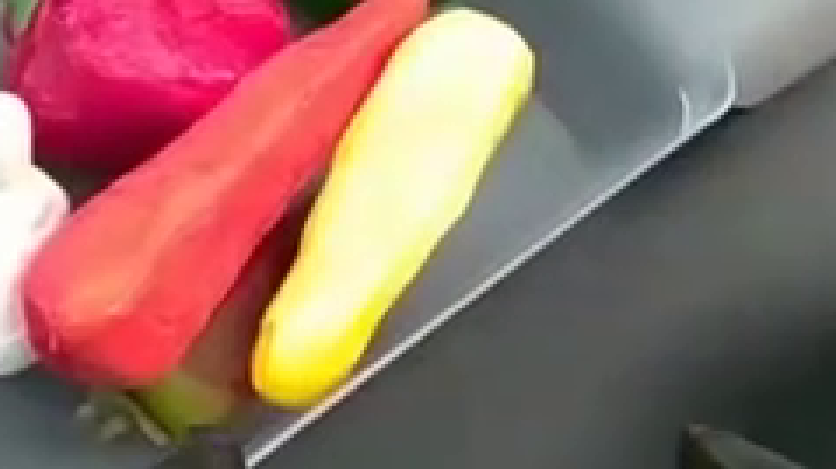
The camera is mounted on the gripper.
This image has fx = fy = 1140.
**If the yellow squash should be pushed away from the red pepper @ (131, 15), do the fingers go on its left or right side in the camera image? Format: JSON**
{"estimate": "left"}

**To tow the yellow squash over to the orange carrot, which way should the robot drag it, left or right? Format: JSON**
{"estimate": "left"}

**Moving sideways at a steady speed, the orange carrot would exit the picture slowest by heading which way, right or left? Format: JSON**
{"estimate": "right"}

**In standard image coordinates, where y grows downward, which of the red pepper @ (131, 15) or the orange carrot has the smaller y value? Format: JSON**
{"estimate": "the red pepper"}

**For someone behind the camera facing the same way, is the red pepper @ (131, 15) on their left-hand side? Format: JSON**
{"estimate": "yes"}

